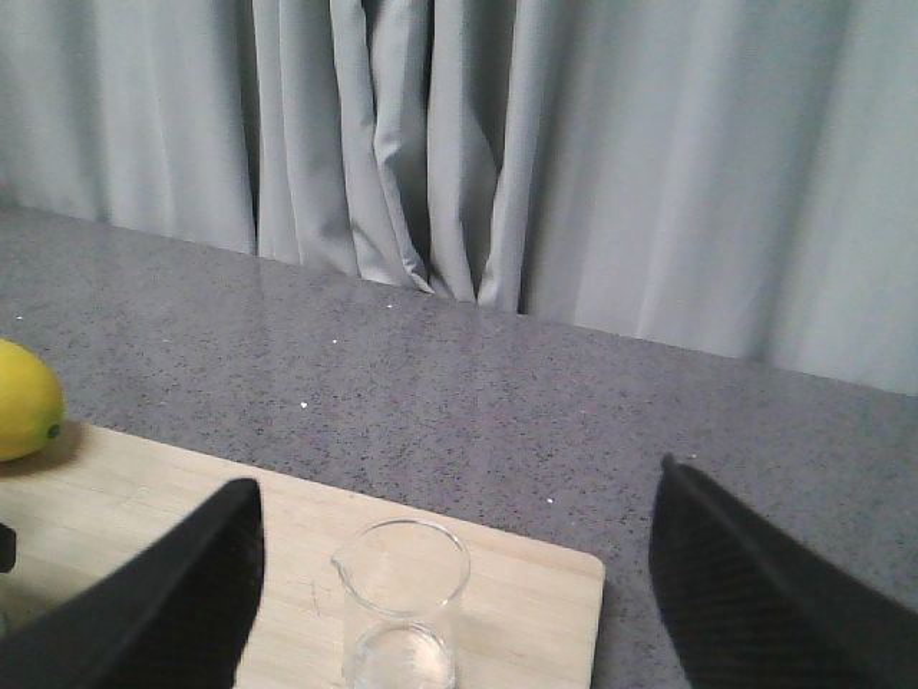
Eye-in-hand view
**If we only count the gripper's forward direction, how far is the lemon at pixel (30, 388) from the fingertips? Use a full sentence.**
The axial distance from the jaws to the lemon at pixel (30, 388) is 0.239 m.

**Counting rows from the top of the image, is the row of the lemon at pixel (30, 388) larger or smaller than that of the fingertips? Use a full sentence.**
The row number is smaller for the lemon at pixel (30, 388).

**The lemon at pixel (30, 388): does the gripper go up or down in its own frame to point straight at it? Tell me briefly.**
It's down.

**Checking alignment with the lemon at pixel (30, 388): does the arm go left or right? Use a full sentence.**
To bring the tool in line with the lemon at pixel (30, 388), nudge it left.

